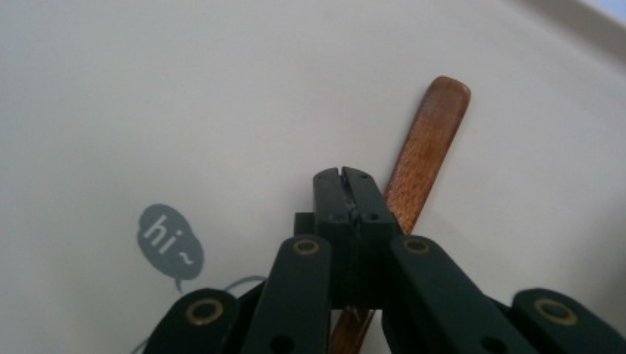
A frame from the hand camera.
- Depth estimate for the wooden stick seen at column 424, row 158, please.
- Roughly 12 centimetres
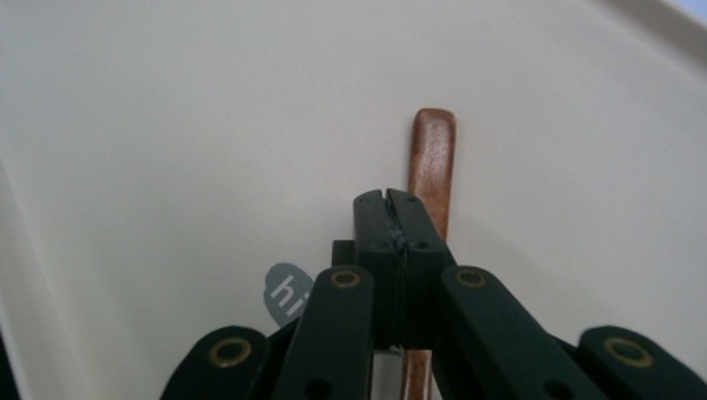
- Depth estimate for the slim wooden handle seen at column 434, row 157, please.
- Roughly 14 centimetres
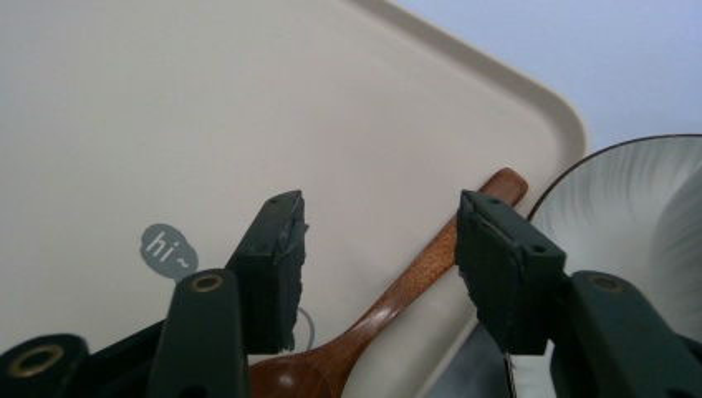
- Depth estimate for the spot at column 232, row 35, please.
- Roughly 22 centimetres
